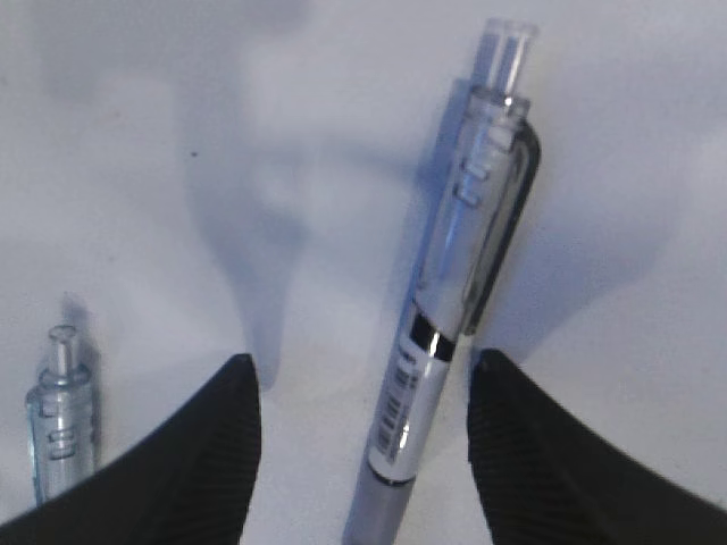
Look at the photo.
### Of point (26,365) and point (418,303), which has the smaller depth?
Point (418,303).

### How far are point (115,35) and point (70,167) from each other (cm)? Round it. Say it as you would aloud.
Three centimetres.

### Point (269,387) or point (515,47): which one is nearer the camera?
Point (515,47).

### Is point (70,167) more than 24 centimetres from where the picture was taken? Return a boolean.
False

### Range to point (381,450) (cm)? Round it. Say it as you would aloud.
Twelve centimetres.

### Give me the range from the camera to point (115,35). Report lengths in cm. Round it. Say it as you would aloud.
Ten centimetres.

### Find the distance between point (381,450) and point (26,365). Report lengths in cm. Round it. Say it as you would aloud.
Nine centimetres.

